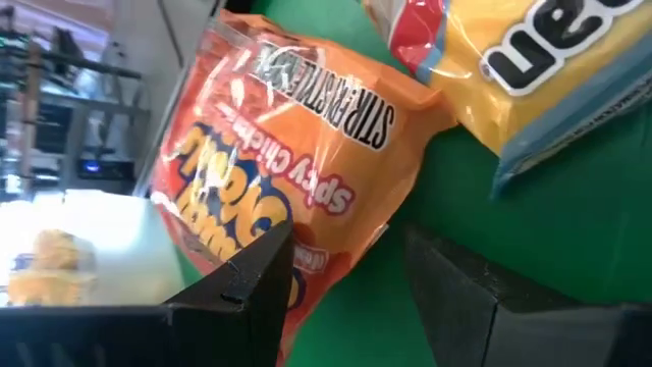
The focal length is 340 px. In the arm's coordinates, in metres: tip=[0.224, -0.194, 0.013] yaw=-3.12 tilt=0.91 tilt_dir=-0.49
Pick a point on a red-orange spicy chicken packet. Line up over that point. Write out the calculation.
Red-orange spicy chicken packet: at (275, 153)
Spot straight below the gripper: (358, 241)
Offset right in the picture ~ -0.022 m
Offset up in the picture ~ 0.029 m
Picture right, in the arm's axes = (cos(yaw), sin(yaw)) = (cos(-3.12), sin(-3.12)) = (-1.000, -0.022)
Picture up, in the arm's axes = (-sin(yaw), cos(yaw)) = (0.022, -1.000)
Move = offset right * picture right + offset up * picture up = -0.022 * (-1.000, -0.022) + 0.029 * (0.022, -1.000) = (0.023, -0.029) m
Goal = tip + move = (0.224, -0.194) + (0.023, -0.029) = (0.247, -0.223) m
Distance to move = sqrt(0.023**2 + (-0.029)**2) = 0.037 m
Lined up before moving (within 0.02 m)? 0.037 >= 0.02, so no
